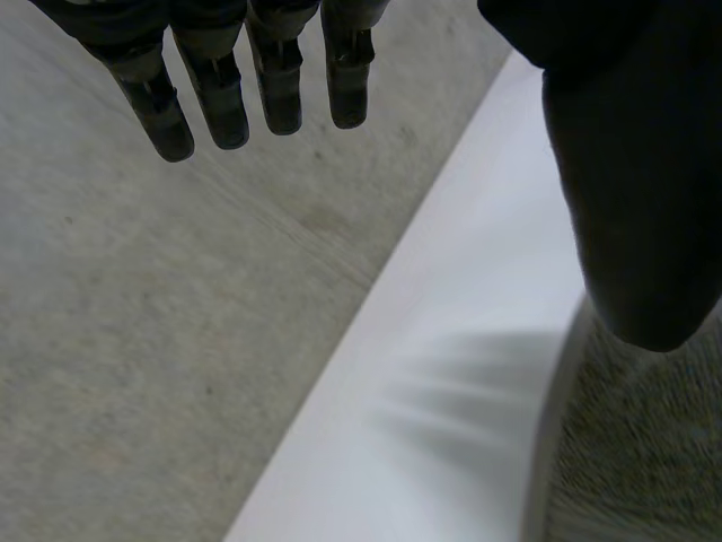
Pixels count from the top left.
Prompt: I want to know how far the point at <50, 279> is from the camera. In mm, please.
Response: 441 mm

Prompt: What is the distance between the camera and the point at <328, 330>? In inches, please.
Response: 21.4 in

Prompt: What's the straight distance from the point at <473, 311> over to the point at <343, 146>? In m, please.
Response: 0.351 m

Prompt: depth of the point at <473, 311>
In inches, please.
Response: 12.3 in

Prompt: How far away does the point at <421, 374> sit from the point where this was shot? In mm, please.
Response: 321 mm

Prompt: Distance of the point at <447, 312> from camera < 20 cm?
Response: no

